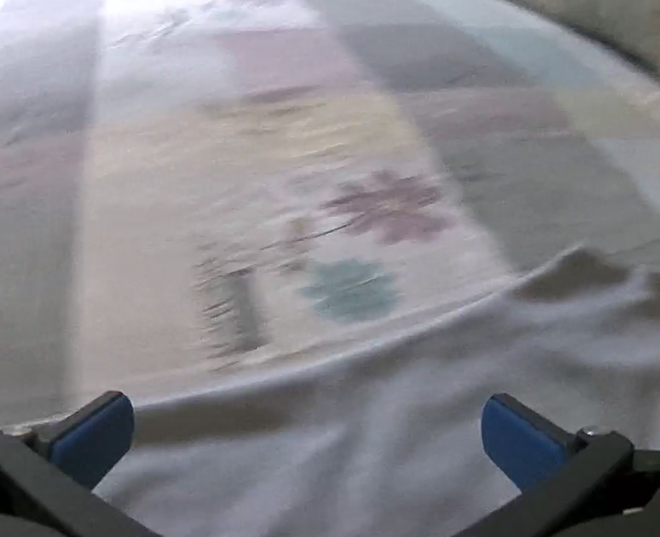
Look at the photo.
Prompt: So how far away from us is the pants at x=530, y=361 in this picture in inches? Tell me briefly.
Response: 13.8 inches or so.

Prompt: Between the surface at x=129, y=76 and the surface at x=175, y=474, what's closest to the camera? Tell me briefly.
Response: The surface at x=175, y=474 is nearer.

Prompt: Camera-to-surface at x=213, y=428 range in inches? Tell me briefly.
Response: It's 11.7 inches away.

Prompt: Estimate depth: the patchwork flowered sheet at x=242, y=109. (Unit: inches) Tell me briefly.
Response: It's 22.0 inches away.

Prompt: Of the surface at x=127, y=340 and the surface at x=158, y=130, which sits deeper in the scene? Tell me briefly.
Response: The farther one is the surface at x=158, y=130.

Prompt: Depth check: is the surface at x=345, y=388 in front of the surface at x=527, y=224 from the camera's point of view? Yes or no?
Response: yes

